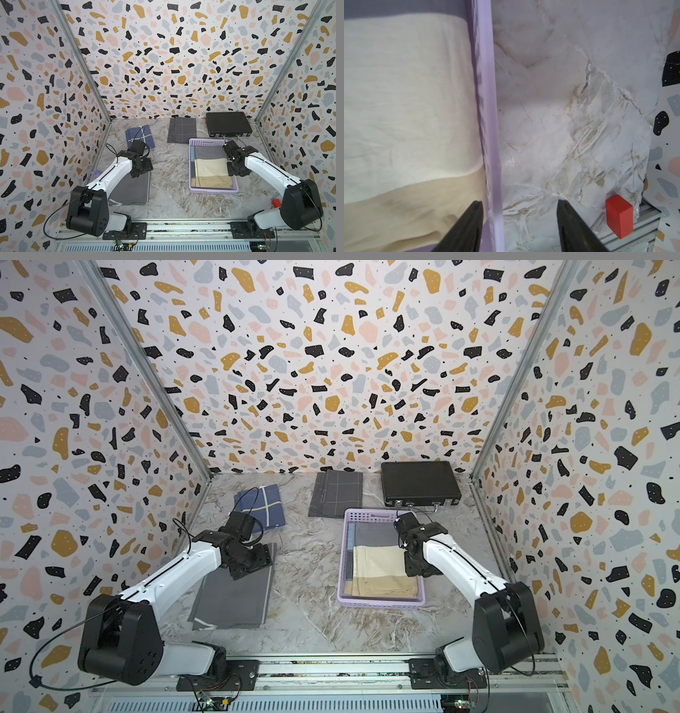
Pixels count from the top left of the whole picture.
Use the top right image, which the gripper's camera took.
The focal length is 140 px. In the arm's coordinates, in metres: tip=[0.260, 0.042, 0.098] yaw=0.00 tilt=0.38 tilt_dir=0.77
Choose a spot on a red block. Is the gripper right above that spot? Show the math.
Red block: at (619, 214)
Spot straight below the gripper: (502, 155)
Offset right in the picture ~ 0.187 m
Offset up in the picture ~ -0.109 m
Picture right, in the arm's axes = (cos(yaw), sin(yaw)) = (cos(0.00), sin(0.00)) = (1.000, 0.000)
Picture up, in the arm's axes = (-sin(yaw), cos(yaw)) = (0.000, 1.000)
Move = offset right * picture right + offset up * picture up = 0.187 * (1.000, 0.000) + (-0.109) * (0.000, 1.000) = (0.187, -0.109) m
Goal = tip + move = (0.260, 0.042) + (0.187, -0.109) = (0.447, -0.067) m
Length of the move = sqrt(0.187**2 + (-0.109)**2) = 0.216 m
Lined up (within 0.02 m)? 0.216 >= 0.02, so no
